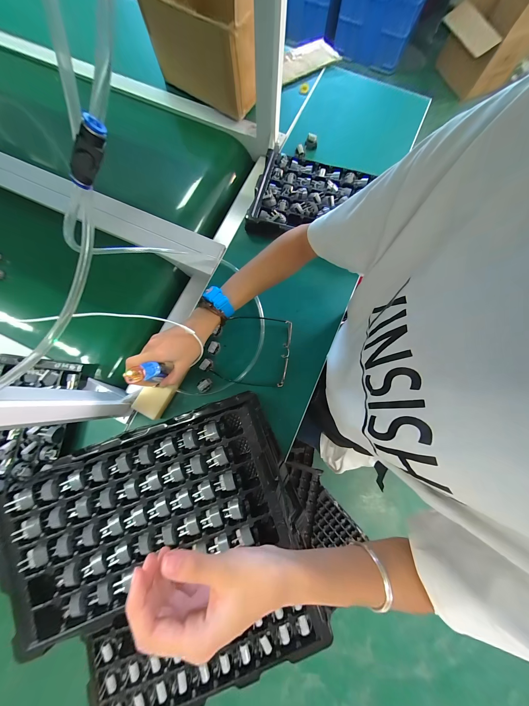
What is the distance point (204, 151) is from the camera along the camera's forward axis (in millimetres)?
589

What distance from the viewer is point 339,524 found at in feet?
3.41

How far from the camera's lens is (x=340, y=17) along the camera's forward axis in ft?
3.69

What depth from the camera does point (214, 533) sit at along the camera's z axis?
0.30 meters

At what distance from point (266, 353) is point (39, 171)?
2.304 feet

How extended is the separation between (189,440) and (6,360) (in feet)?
1.31

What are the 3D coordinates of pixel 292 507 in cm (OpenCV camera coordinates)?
(4.8, 26.3, 38.0)

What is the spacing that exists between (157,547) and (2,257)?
0.68 m

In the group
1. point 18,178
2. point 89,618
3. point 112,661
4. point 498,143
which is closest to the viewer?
point 498,143

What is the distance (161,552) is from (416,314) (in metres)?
0.33

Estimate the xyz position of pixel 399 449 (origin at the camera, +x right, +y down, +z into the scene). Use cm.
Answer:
(14.3, 10.2, 23.7)

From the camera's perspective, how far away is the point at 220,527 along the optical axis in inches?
12.12

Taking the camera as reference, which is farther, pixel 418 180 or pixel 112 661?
pixel 112 661

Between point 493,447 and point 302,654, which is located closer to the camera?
point 493,447

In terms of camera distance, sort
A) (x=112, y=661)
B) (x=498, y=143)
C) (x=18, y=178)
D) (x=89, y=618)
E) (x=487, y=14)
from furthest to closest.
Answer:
(x=487, y=14) → (x=18, y=178) → (x=112, y=661) → (x=89, y=618) → (x=498, y=143)

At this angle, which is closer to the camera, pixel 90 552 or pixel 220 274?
pixel 90 552

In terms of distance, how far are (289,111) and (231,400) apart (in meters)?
0.80

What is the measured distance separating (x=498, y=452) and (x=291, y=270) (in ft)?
1.08

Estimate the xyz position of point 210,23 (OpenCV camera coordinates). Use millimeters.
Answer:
(-97, -591, 400)

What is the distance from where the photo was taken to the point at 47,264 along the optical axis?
544mm

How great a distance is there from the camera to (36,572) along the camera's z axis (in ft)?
0.93

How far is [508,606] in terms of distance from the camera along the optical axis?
0.18 m

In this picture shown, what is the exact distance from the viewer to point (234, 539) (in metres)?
0.31
